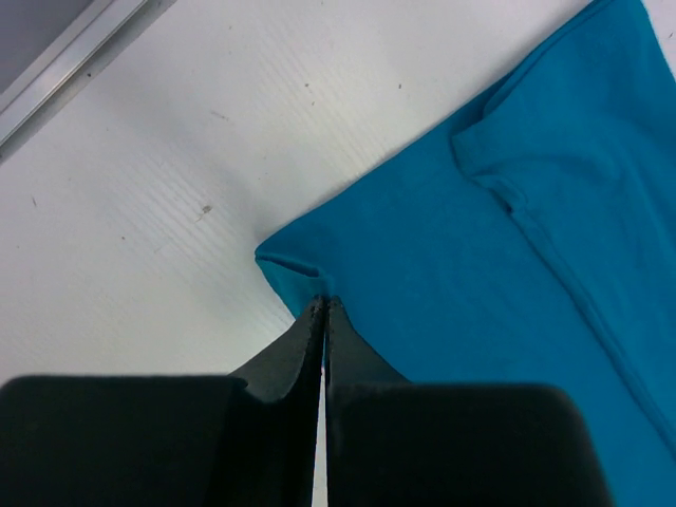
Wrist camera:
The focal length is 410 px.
### So how far away from us is the surface at 459,111 in this picture? Report lengths in m.
About 0.218 metres

### Say the depth of the teal cloth at 508,275. Report lengths in m. It may not be in the frame, in which case answer "skip".
About 0.245 metres

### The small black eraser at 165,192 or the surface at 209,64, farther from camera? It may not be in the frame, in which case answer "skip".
skip

